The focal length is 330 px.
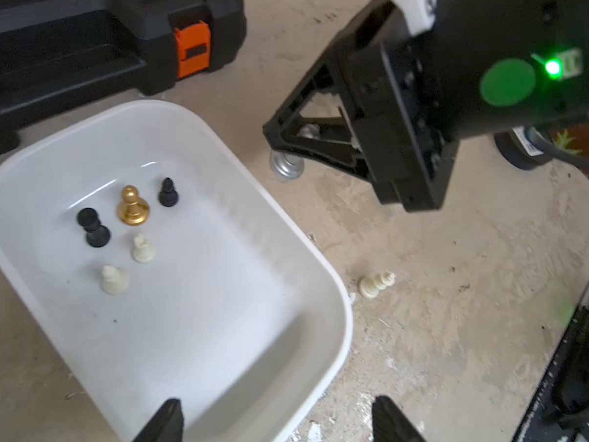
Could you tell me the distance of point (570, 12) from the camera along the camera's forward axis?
0.098 metres

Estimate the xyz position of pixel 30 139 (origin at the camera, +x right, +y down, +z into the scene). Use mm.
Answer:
(-235, -67, 286)

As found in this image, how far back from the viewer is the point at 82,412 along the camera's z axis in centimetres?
21.9

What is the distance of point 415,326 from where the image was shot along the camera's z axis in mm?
325

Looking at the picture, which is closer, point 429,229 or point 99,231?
point 99,231

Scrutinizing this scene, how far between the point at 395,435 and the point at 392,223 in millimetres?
306

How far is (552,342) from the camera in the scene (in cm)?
36.9

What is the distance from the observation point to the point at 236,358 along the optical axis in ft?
0.858

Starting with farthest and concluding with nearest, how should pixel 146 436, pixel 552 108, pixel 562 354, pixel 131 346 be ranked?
pixel 562 354 > pixel 131 346 > pixel 552 108 > pixel 146 436

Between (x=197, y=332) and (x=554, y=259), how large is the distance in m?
0.437

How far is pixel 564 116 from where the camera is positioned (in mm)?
113

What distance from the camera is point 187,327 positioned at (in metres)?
0.260

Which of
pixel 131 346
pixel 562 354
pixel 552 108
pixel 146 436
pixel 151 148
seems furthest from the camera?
pixel 562 354

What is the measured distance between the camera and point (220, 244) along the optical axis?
0.296 metres

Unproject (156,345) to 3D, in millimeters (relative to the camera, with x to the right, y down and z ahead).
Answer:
(-107, 90, 248)

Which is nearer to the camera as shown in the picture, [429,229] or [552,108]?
[552,108]

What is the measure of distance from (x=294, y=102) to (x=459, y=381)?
29.3 centimetres

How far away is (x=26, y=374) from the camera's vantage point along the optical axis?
21.9cm

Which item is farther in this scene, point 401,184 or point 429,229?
point 429,229

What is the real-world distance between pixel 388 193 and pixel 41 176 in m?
0.242

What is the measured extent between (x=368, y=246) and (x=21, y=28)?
1.135 feet

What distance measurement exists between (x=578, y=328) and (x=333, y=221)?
0.310m

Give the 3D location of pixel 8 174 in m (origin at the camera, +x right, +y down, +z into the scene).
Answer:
(-0.187, -0.028, 0.209)
